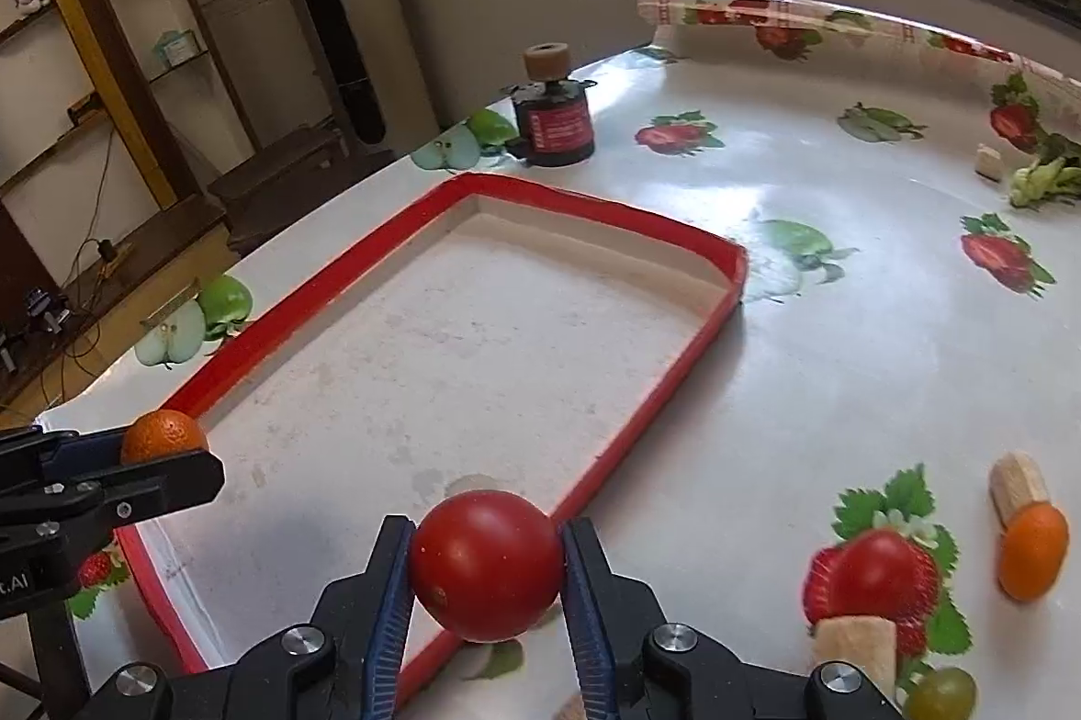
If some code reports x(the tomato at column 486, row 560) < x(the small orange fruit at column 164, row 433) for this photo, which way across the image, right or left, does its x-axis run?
left
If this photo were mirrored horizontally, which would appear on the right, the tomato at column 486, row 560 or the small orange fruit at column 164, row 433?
the small orange fruit
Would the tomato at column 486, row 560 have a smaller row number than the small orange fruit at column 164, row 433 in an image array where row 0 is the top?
no
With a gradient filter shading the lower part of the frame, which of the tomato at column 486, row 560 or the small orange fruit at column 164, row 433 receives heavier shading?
the tomato
